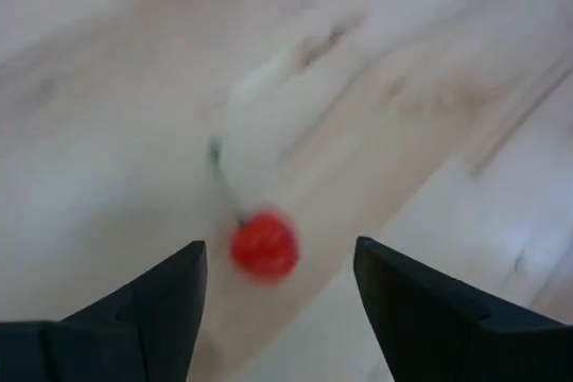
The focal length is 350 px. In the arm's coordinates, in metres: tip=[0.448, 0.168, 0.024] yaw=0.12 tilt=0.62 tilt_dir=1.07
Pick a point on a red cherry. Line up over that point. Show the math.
Red cherry: pixel (263, 249)
Where the gripper would land: (273, 254)
Offset right in the image ~ -0.003 m
Offset up in the image ~ 0.002 m
Image right, in the arm's axes = (cos(yaw), sin(yaw)) = (cos(0.12), sin(0.12)) = (0.993, 0.120)
Image up, in the arm's axes = (-sin(yaw), cos(yaw)) = (-0.120, 0.993)
Move = offset right * image right + offset up * image up = -0.003 * (0.993, 0.120) + 0.002 * (-0.120, 0.993) = (-0.003, 0.002) m
New position = tip + move = (0.448, 0.168) + (-0.003, 0.002) = (0.445, 0.170) m
Length of the move = sqrt((-0.003)**2 + 0.002**2) = 0.004 m
Already lined up (within 0.02 m)? 0.004 < 0.02, so yes
